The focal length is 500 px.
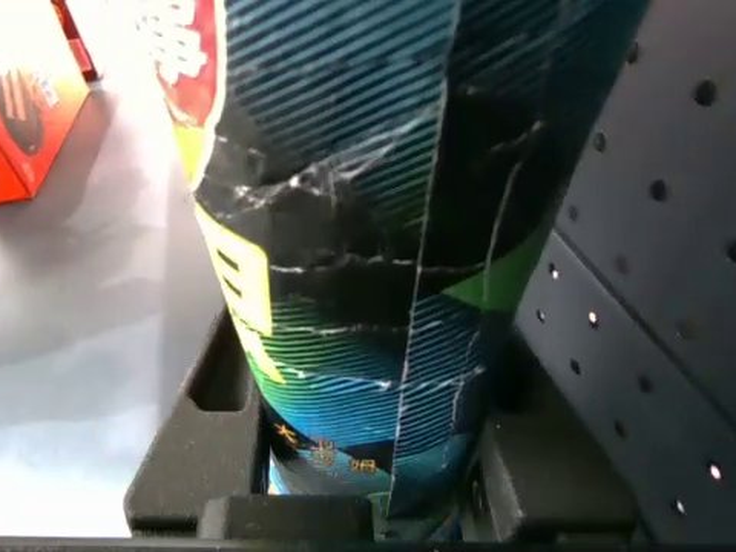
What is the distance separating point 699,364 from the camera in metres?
0.13

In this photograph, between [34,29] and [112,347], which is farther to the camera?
[34,29]

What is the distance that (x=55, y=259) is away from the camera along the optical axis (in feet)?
0.89

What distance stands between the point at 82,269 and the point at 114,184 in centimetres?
7.9

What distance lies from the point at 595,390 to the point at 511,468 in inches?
4.65

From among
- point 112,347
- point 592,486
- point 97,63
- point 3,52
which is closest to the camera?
point 592,486

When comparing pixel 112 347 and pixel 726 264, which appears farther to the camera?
pixel 112 347

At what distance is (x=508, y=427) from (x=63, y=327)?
23.7cm

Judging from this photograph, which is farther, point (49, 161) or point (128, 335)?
point (49, 161)

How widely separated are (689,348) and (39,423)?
239 mm

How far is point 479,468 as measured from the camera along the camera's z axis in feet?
0.28

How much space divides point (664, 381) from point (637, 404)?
1.6 centimetres

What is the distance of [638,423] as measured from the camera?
0.16 m

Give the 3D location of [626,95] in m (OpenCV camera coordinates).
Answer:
(0.067, -0.047, 0.137)

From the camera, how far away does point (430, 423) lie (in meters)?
0.07

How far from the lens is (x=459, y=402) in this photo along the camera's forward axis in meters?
0.07

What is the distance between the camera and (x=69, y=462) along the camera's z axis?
0.19 meters

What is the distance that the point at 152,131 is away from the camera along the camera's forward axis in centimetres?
37.2

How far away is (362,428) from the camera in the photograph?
7.3cm

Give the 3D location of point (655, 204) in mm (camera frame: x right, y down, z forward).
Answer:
(73, -18, 136)

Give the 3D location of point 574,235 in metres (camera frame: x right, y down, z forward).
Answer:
(0.068, -0.014, 0.174)

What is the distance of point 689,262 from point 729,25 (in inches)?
2.07

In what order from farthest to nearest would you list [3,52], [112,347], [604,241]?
1. [3,52]
2. [112,347]
3. [604,241]
